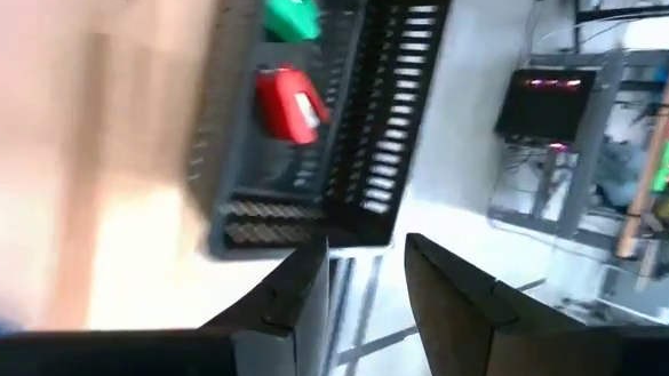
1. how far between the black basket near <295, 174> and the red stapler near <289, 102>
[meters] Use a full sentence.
As the crow flies, the black basket near <295, 174> to the red stapler near <289, 102> is 0.048 meters.
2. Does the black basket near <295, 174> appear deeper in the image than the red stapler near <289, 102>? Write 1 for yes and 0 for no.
1
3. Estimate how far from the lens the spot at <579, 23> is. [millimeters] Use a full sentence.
In this image, the depth of the spot at <579, 23> is roughly 2838 millimeters.
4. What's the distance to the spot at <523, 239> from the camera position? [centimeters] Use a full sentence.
Along the camera's viewing axis, the spot at <523, 239> is 320.3 centimeters out.
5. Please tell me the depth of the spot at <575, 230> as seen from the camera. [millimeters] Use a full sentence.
From where the picture was taken, the spot at <575, 230> is about 2250 millimeters away.
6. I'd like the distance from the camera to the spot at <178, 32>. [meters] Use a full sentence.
Looking through the camera, the spot at <178, 32> is about 0.151 meters away.
